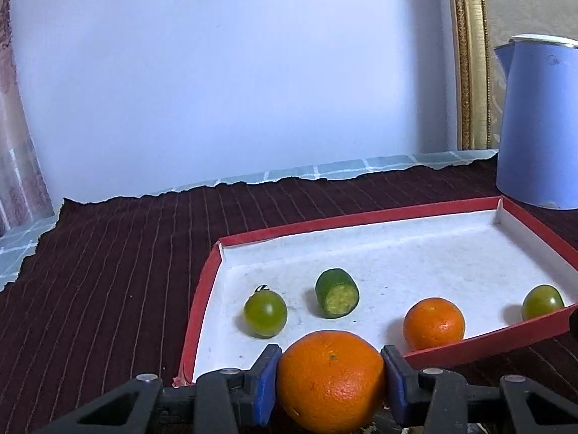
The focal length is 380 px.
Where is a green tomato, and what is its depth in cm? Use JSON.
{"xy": [264, 313], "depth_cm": 27.6}
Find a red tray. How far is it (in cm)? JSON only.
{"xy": [486, 346], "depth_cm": 23.3}
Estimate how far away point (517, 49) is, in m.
0.396
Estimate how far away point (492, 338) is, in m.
0.227
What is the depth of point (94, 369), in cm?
26.6
